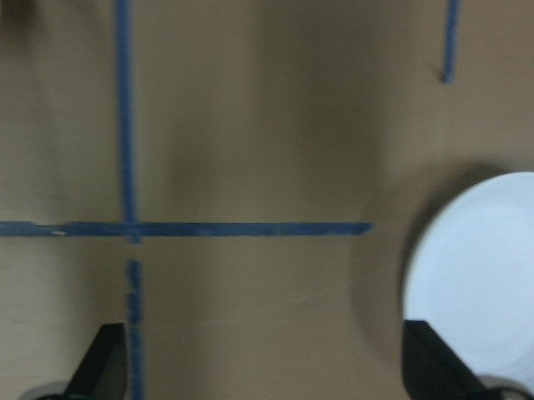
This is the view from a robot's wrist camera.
Does the plate near x=470, y=273 appear on the left or right relative to the tool tip? right
After going 4.7 in forward, am I still short of the plate near x=470, y=273? True or false? true
